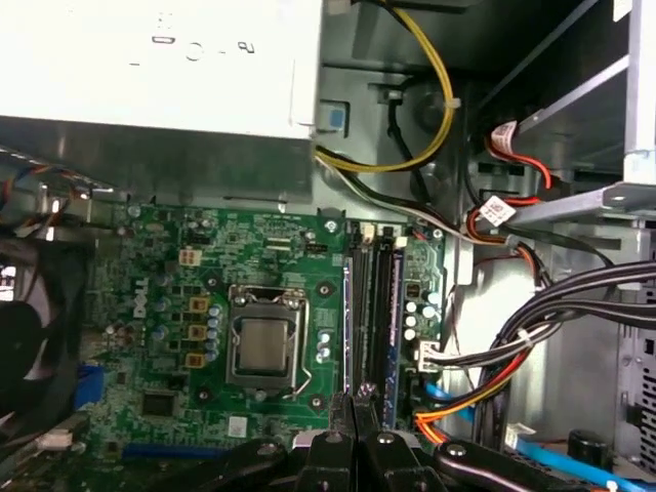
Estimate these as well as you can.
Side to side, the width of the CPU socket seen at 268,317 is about 0.046 m.
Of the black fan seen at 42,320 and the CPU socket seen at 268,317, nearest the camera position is the black fan.
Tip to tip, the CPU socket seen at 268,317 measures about 0.066 m.
